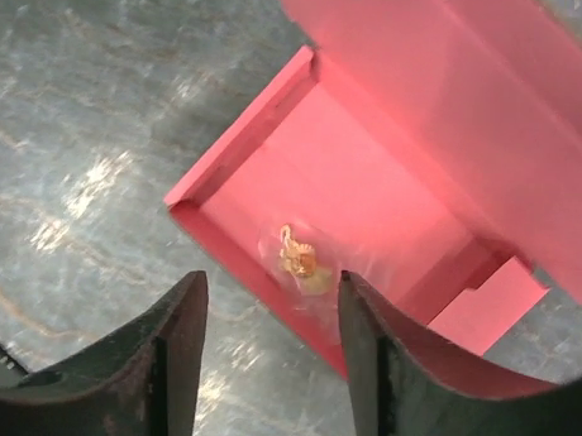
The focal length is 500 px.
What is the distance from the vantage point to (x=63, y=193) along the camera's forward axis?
0.218 meters

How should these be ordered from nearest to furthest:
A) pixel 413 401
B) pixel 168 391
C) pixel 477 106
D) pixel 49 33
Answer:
pixel 413 401 < pixel 168 391 < pixel 477 106 < pixel 49 33

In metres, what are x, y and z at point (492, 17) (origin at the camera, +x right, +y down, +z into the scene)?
(0.041, -0.041, 0.101)

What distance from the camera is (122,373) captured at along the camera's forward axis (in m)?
0.077

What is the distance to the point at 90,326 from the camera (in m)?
0.224

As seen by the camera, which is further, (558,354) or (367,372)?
(558,354)

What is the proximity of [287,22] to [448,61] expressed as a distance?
4.10 inches

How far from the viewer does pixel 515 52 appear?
10.5 centimetres

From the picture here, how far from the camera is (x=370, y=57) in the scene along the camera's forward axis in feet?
0.519

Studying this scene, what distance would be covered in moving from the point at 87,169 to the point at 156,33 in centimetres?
6.7

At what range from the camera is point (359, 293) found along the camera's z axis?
123 millimetres

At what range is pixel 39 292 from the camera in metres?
0.222

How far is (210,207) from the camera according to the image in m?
0.217

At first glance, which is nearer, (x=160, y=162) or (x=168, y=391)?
(x=168, y=391)

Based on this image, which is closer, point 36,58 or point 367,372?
point 367,372

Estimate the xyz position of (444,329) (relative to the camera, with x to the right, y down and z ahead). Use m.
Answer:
(0.061, 0.044, 0.196)

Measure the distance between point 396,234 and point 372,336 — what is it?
121 mm

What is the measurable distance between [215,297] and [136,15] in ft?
0.419

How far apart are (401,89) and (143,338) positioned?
112 mm

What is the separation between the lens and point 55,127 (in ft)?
0.707

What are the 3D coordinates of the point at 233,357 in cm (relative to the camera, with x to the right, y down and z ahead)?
(-2.6, 6.4, 22.5)

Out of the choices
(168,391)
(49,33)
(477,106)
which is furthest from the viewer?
(49,33)

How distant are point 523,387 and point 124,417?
2.19 inches
